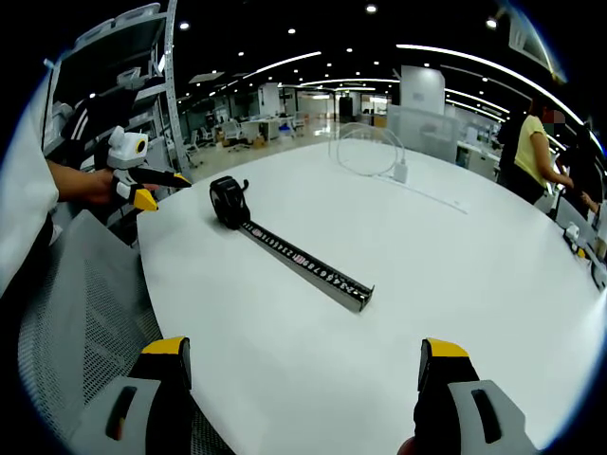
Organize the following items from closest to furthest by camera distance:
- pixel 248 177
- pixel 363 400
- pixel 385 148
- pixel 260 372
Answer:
pixel 363 400 → pixel 260 372 → pixel 248 177 → pixel 385 148

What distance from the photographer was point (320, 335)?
7.22 inches

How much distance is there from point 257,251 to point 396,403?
26.0cm

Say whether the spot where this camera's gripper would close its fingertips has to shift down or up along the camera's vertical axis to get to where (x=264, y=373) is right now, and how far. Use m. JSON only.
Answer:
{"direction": "down", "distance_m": 0.059}

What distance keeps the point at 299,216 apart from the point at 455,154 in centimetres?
105.0

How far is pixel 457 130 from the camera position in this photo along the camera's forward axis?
761 mm

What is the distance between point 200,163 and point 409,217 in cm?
419.0

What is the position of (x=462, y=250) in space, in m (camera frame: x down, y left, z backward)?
(0.015, -0.259, -0.261)

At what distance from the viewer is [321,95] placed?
4.902 metres

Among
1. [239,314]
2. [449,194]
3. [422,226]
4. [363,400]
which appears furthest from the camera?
[449,194]

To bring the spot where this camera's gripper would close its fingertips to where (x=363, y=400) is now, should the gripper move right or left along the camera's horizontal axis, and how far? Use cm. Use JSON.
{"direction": "right", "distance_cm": 4.5}

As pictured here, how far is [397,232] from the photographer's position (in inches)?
12.02

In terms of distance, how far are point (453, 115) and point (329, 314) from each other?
623.6 centimetres

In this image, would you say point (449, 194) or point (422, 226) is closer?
point (422, 226)

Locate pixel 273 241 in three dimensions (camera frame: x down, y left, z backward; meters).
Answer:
(-0.001, 0.048, -0.293)

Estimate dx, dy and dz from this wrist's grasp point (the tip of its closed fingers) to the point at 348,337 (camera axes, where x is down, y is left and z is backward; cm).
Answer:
(3.3, -3.7, -5.3)

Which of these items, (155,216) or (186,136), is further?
(186,136)

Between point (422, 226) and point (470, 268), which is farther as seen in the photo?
point (422, 226)

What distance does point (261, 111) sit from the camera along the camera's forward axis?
191.99 inches

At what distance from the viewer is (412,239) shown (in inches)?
11.45

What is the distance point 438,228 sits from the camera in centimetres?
30.9

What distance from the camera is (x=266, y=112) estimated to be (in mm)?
4906

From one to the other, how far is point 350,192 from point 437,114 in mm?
993

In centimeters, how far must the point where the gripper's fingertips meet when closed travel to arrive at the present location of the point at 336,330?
7.2

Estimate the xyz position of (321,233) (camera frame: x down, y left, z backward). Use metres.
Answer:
(-0.013, -0.024, -0.313)

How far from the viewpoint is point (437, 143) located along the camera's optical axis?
0.862 m

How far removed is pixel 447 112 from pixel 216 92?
6488 mm
